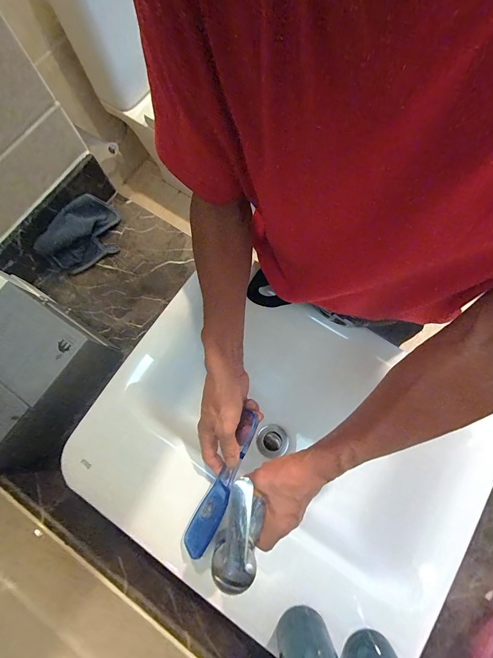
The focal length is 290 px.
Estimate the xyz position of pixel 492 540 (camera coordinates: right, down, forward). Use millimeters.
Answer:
(407, 350, 488)

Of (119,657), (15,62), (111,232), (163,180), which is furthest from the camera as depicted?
(163,180)

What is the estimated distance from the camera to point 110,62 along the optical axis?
875mm

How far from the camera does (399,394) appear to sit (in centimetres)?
27.6

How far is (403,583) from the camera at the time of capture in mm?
392

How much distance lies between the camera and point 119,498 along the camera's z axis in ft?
1.368

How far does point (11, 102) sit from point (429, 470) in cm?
82.0

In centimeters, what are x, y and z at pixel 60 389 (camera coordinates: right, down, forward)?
(-28.8, 9.4, 45.5)

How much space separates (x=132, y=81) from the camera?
93.0cm

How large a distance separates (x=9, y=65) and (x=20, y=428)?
1.631 ft

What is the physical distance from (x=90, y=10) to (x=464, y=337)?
1.192 meters

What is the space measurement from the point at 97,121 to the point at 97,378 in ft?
3.424

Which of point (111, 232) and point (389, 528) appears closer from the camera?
point (389, 528)

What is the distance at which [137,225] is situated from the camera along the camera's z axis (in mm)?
623

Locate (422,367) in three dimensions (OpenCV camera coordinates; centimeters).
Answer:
(15.8, 3.4, 26.5)

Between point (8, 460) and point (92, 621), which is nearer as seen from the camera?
point (92, 621)

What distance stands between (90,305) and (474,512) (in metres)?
0.710

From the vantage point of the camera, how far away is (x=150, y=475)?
1.430 ft

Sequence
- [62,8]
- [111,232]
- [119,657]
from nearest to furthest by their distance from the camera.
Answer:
[119,657] < [111,232] < [62,8]

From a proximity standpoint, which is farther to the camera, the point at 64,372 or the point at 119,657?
the point at 64,372

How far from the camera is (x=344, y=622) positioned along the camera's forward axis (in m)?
0.381

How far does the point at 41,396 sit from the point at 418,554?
22.63 inches

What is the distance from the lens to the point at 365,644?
0.358m
